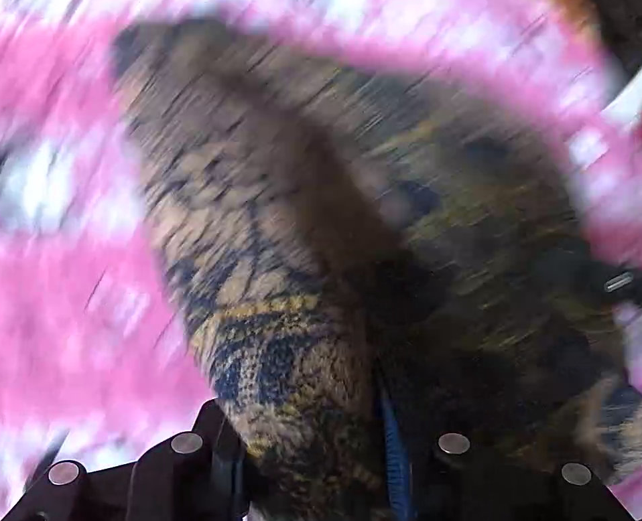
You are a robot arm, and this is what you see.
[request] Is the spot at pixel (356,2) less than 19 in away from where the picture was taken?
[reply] Yep.
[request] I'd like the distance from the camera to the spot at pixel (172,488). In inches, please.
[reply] 2.4
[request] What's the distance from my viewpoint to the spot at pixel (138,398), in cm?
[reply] 14.4
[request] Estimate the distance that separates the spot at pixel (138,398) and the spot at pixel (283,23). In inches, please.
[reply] 9.0
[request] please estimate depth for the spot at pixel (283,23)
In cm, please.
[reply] 23.1
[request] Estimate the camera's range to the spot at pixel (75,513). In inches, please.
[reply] 2.1
